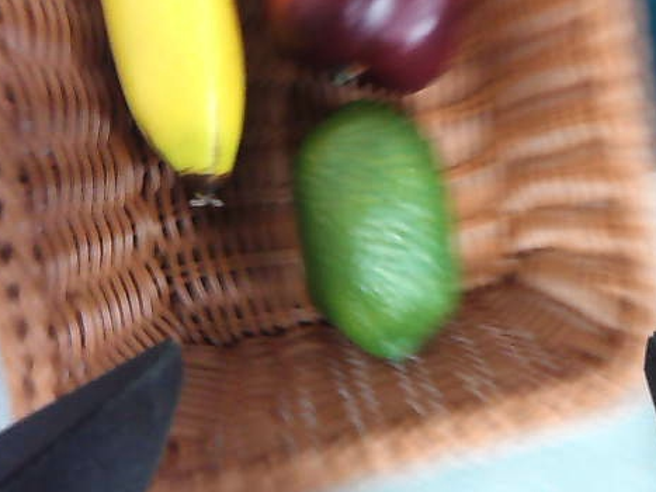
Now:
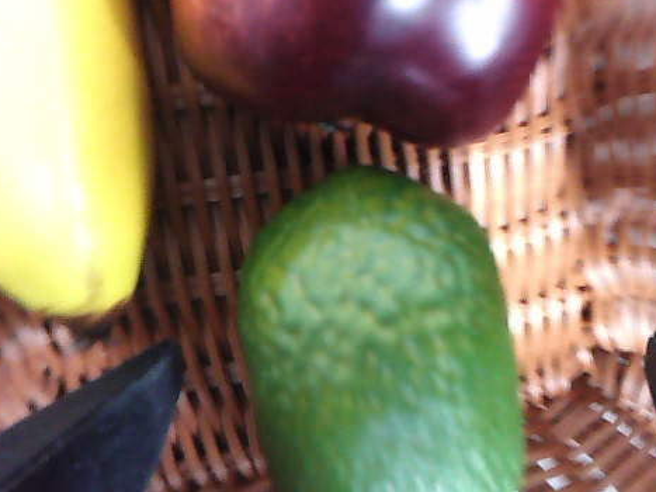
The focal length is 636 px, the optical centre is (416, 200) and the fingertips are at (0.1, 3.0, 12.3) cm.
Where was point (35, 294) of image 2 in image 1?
[184, 159]
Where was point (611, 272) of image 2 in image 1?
[525, 193]
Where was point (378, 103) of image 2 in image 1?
[368, 57]
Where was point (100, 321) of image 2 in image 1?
[212, 183]
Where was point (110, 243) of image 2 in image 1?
[224, 133]
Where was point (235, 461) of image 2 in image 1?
[276, 320]
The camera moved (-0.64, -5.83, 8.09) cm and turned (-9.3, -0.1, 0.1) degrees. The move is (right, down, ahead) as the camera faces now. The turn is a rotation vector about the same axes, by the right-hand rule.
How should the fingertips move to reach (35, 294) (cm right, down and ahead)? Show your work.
In image 1: (184, 159)
Lens distortion: small
With the camera's turn undone = (184, 159) rotated by (9.3, 0.1, -0.1) degrees = (180, 54)
Shift in y = 54 - 294 = -240 px
Pixels from centre = 54 - 200 = -146 px
Depth = (focal length · move down - pixels from centre · move ahead) / shift = (636 · (-5.83) - (-146) · 8.09) / (-240) = (-3707.88 - (-1181.14)) / (-240) = -2526.74 / (-240) = 10.5 cm
Right of the camera = (x - centre x) · depth / focal length = (35 - 416) · 10.5 / 636 = -6.3 cm
Down from the camera = (y - centre y) · depth / focal length = (294 - 200) · 10.5 / 636 = 1.6 cm
Offset = (right, down, depth) - fingertips = (-6.3, 1.6, 10.5) - (0.1, 3.0, 12.3) = (-6.4, -1.4, -1.8) cm
Between the fingers? no
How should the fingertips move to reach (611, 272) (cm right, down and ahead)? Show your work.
In image 1: (525, 193)
Lens distortion: small
With the camera's turn undone = (525, 193) rotated by (9.3, 0.1, -0.1) degrees = (528, 88)
Shift in y = 88 - 272 = -184 px
Pixels from centre = 88 - 200 = -112 px
Depth = (focal length · move down - pixels from centre · move ahead) / shift = (636 · (-5.83) - (-112) · 8.09) / (-184) = (-3707.88 - (-906.08)) / (-184) = -2801.8 / (-184) = 15.2 cm
Right of the camera = (x - centre x) · depth / focal length = (611 - 416) · 15.2 / 636 = 4.7 cm
Down from the camera = (y - centre y) · depth / focal length = (272 - 200) · 15.2 / 636 = 1.7 cm
Offset = (right, down, depth) - fingertips = (4.7, 1.7, 15.2) - (0.1, 3.0, 12.3) = (4.6, -1.3, 2.9) cm
Between the fingers? no
